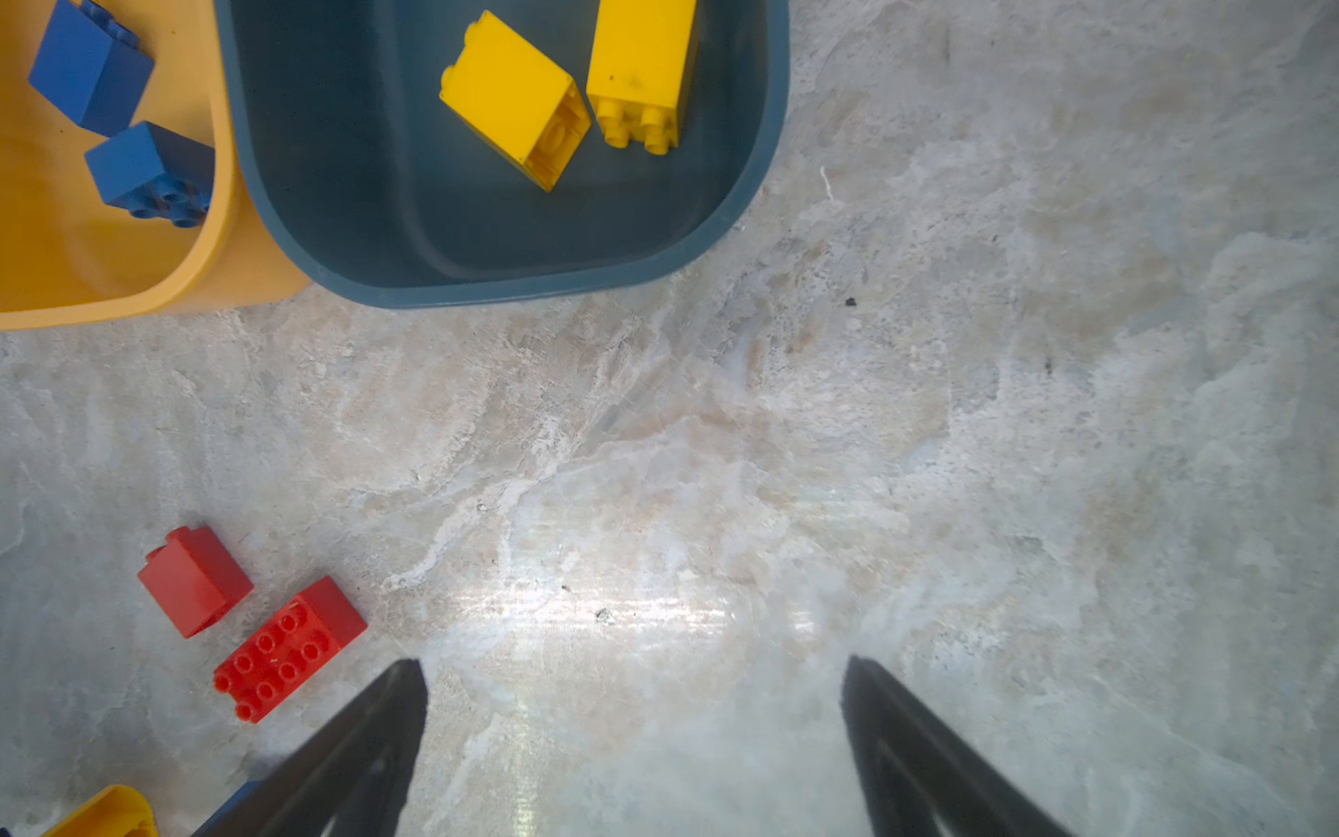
> From the camera's view, does the yellow brick at pixel x=509, y=91 sit to the right or to the left of the blue lego at pixel x=150, y=167?
a: left
b: right
b
> To reach the red lego at pixel x=318, y=623 in this image, which way should the yellow brick at pixel x=509, y=91 go vertically?
a: up
b: down
b
> Toward the red lego at pixel x=318, y=623 in the image: is the blue lego at pixel x=150, y=167 moved up or down?
a: up
b: down
b
> Assess: is the red lego at pixel x=318, y=623 too wide for a finger spread of 6 cm?
a: Yes
b: No
b
